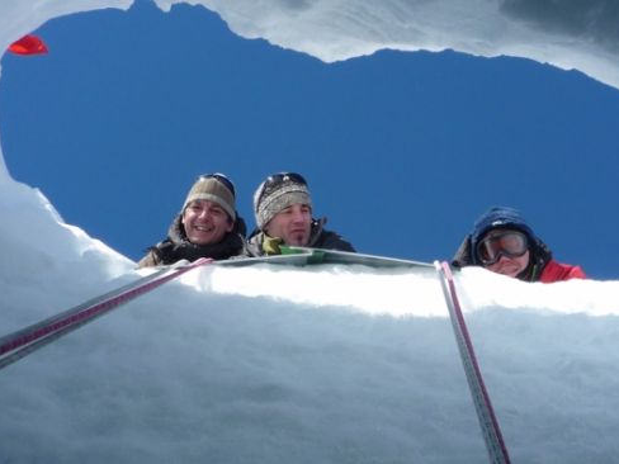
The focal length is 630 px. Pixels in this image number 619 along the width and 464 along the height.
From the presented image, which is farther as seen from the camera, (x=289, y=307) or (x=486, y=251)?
(x=486, y=251)

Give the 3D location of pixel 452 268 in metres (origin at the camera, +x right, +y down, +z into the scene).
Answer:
(0.95, 0.24, 4.19)

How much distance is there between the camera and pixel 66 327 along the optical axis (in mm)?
1812

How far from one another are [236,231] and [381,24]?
2.16 meters

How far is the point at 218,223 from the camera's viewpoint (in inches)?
192

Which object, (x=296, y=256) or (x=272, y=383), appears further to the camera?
(x=296, y=256)

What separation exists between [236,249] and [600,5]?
3.00 metres

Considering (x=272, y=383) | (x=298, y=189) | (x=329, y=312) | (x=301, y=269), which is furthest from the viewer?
(x=298, y=189)

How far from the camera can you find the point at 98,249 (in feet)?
12.3

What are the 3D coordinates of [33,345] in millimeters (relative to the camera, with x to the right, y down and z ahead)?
(-694, 286, 1647)

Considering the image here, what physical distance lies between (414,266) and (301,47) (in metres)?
1.59

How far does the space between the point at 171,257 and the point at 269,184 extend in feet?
2.94

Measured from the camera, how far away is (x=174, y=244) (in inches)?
189

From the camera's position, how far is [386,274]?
3914 mm

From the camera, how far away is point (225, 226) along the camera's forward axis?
494 cm

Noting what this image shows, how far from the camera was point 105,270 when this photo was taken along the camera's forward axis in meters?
3.23

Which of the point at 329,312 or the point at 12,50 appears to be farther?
the point at 12,50

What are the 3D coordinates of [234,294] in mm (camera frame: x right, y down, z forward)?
(-355, 296, 3024)

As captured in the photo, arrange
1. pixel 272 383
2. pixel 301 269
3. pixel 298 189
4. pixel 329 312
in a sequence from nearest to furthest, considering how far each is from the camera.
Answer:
pixel 272 383
pixel 329 312
pixel 301 269
pixel 298 189

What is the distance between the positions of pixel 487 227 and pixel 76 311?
3.35 metres

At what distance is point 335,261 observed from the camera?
4.22m

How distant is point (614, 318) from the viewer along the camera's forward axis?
2.75m

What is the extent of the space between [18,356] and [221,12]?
8.90 ft
